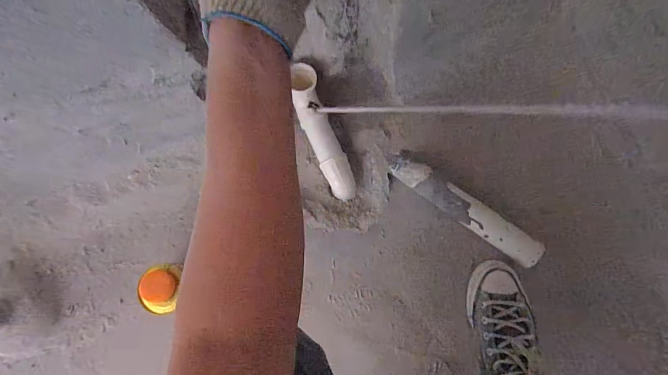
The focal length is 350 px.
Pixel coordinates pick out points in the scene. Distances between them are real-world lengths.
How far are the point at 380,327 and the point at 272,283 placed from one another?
425mm

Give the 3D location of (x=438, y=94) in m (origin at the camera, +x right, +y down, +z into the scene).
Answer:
(0.209, -0.186, 0.706)

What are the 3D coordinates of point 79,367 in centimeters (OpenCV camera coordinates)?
(-46.3, 32.7, 63.6)

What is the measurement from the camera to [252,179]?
0.899ft

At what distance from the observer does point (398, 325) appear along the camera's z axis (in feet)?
2.083

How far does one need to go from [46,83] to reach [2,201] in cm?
36.2

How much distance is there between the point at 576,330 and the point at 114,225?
884 millimetres

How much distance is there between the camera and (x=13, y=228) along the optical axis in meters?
0.628

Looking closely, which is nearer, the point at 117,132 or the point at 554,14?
the point at 117,132

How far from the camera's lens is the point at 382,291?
2.115ft

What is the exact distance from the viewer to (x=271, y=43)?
0.874 ft

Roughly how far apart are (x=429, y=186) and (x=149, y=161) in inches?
19.79

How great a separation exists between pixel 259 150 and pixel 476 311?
0.496 m

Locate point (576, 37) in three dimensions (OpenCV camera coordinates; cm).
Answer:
(40.7, -25.2, 59.0)

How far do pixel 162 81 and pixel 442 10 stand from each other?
495mm

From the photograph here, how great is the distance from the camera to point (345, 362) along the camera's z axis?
0.618 m

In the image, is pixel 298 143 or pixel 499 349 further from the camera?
pixel 298 143

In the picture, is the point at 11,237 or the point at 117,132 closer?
the point at 117,132

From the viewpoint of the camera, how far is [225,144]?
0.863 ft

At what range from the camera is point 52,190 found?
61.6cm

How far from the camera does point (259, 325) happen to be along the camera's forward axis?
0.851 ft
